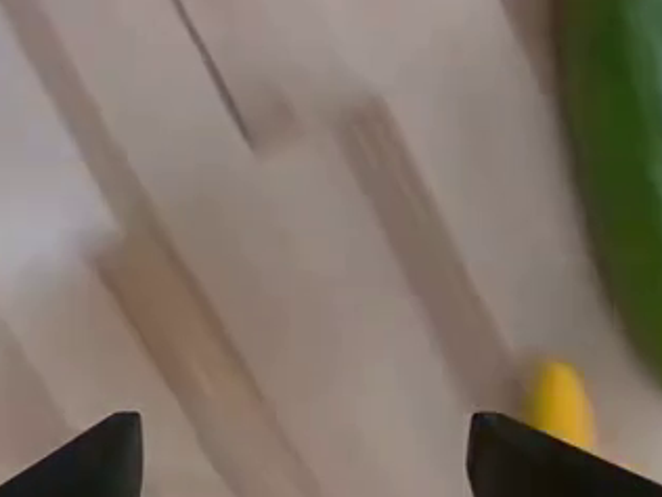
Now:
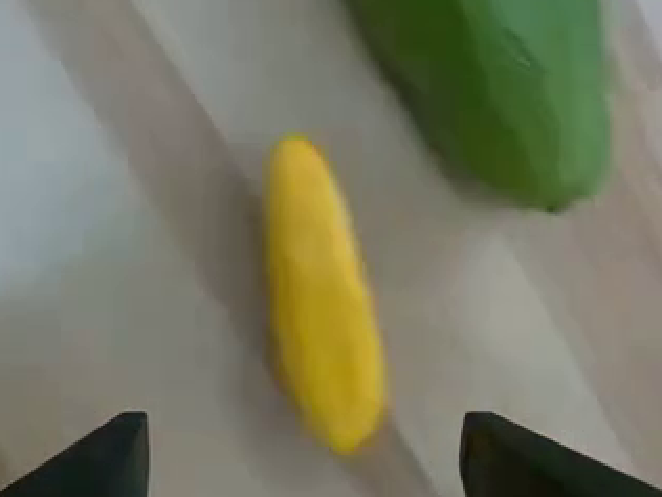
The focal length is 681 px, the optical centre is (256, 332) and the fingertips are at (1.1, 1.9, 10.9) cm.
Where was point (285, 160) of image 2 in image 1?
[555, 379]
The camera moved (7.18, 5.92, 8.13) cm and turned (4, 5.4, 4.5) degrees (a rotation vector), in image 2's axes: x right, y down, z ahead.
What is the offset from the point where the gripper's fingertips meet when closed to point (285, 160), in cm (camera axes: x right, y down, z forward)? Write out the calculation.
Match in image 1: (555, 379)
Lens distortion: small
With the camera's turn undone = (555, 379) rotated by (-4, -5.4, -4.5) degrees = (487, 404)
Shift in y = 404 - 160 = 244 px
Pixels from centre = 404 - 332 = 72 px
Depth = (focal length * move down - pixels from centre * move ahead) / shift = (681 * 5.92 - 72 * 8.13) / 244 = (4031.52 - 585.36) / 244 = 3446.16 / 244 = 14.1 cm
Right of the camera = (x - centre x) * depth / focal length = (285 - 256) * 14.1 / 681 = 0.6 cm
Down from the camera = (y - centre y) * depth / focal length = (160 - 332) * 14.1 / 681 = -3.6 cm
Offset = (right, down, depth) - fingertips = (0.6, -3.6, 14.1) - (1.1, 1.9, 10.9) = (-0.5, -5.5, 3.2) cm
If I closed now, would that point be between the fingertips? no
